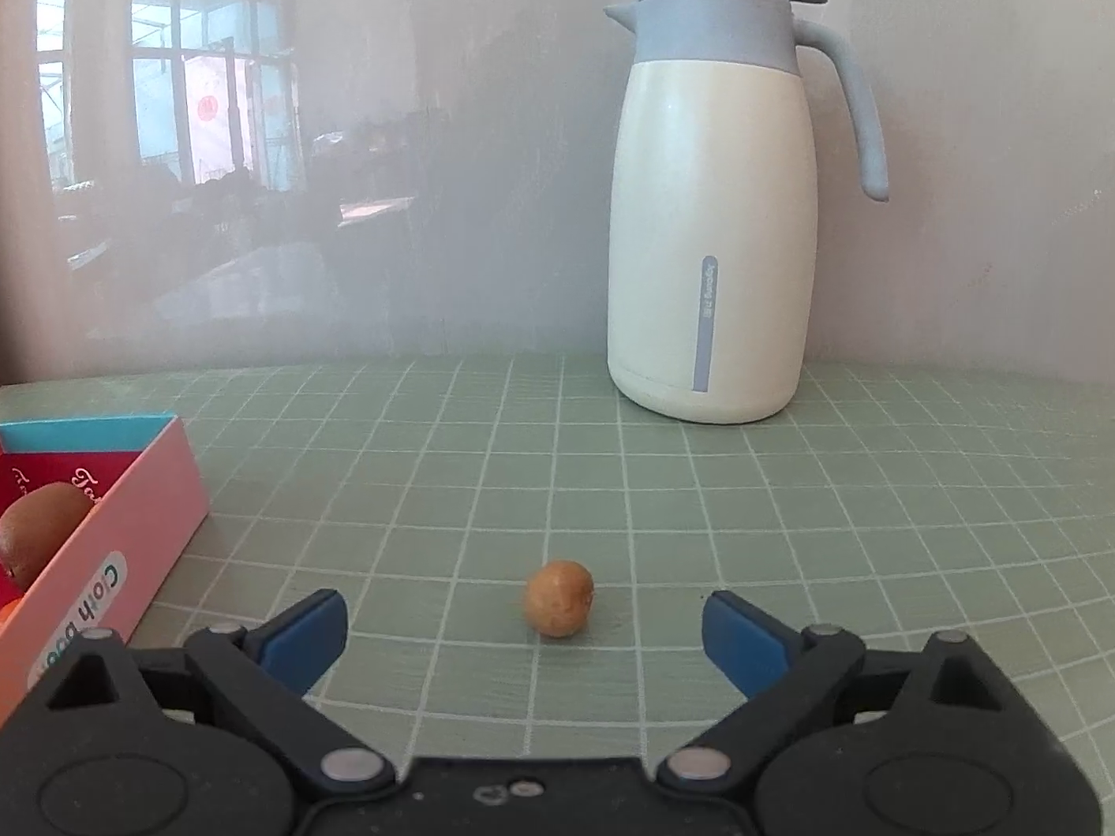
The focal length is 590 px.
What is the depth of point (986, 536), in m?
0.227
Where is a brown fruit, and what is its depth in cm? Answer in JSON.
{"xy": [39, 521], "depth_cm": 19.5}
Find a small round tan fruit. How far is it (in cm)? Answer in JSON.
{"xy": [561, 589], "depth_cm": 19.3}
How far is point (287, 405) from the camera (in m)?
0.370
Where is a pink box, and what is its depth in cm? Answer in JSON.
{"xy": [136, 464], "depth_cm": 20.7}
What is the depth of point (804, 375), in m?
0.384
